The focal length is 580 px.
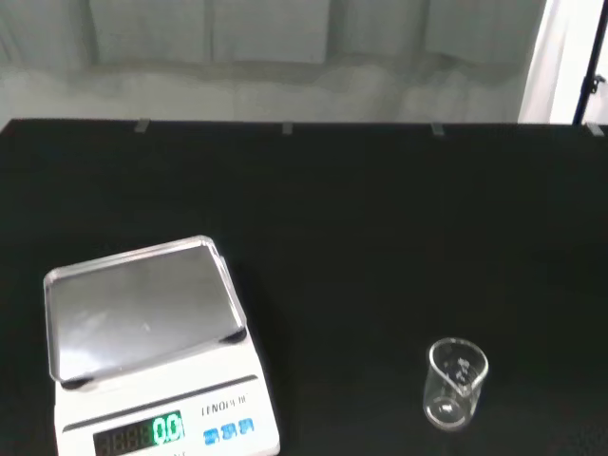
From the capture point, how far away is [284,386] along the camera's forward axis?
2.008ft

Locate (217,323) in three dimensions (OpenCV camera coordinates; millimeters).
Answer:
(-93, 98, 601)

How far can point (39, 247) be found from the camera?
780 millimetres

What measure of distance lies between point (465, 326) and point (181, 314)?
0.324 m

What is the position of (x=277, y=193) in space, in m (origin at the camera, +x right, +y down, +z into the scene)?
(-0.044, -0.055, 0.886)

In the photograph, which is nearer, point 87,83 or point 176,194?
point 176,194

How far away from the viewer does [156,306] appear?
618 mm

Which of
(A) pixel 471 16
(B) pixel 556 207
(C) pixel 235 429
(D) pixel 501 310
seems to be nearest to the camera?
(C) pixel 235 429

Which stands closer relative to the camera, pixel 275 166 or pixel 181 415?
pixel 181 415

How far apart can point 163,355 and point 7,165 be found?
54.3 cm

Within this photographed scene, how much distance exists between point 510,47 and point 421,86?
0.187 m

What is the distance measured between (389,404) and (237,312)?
0.183 metres

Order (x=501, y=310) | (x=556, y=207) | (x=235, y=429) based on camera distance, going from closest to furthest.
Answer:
1. (x=235, y=429)
2. (x=501, y=310)
3. (x=556, y=207)

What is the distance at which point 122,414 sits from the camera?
53.7cm

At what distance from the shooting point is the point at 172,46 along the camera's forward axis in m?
1.153

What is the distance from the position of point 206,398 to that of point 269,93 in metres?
0.802

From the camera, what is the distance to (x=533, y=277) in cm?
74.6

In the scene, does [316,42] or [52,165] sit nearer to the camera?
[52,165]

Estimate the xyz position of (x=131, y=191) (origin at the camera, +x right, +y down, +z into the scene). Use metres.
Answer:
(-0.266, -0.057, 0.883)

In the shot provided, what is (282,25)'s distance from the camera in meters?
1.136

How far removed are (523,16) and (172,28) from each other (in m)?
0.689

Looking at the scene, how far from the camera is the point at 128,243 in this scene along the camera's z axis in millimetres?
789

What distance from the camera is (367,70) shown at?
3.940 feet
